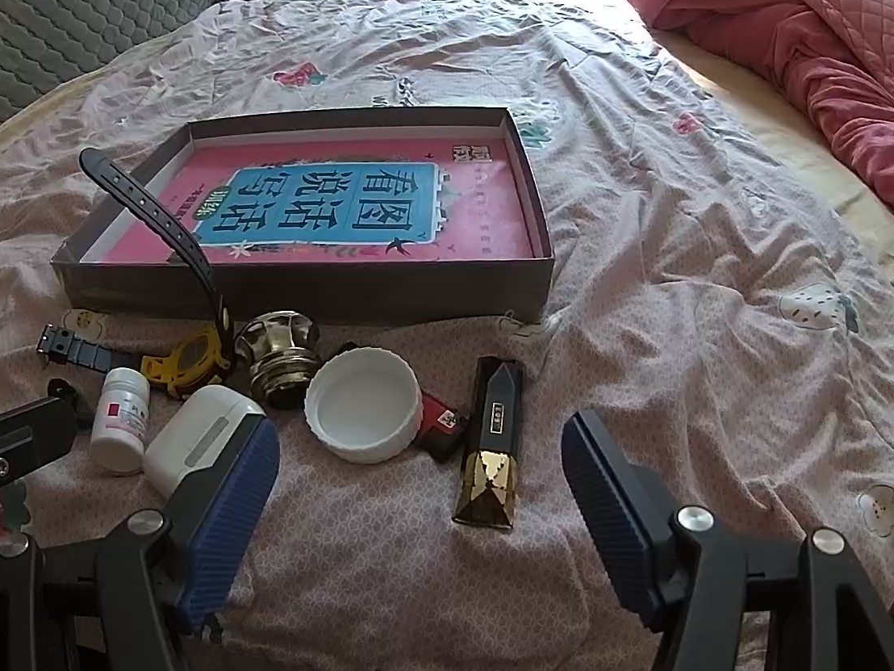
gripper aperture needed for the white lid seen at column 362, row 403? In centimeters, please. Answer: Looks like 5.1 cm.
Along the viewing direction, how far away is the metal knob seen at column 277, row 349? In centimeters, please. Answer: Its depth is about 21.8 cm.
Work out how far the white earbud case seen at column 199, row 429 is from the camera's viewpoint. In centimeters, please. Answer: It's about 19.1 cm away.
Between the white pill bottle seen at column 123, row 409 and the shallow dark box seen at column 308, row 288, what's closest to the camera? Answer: That's the white pill bottle.
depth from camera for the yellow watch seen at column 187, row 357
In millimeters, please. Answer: Close to 238 mm.
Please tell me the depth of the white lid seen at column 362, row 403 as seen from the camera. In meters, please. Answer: The white lid seen at column 362, row 403 sits about 0.210 m away.
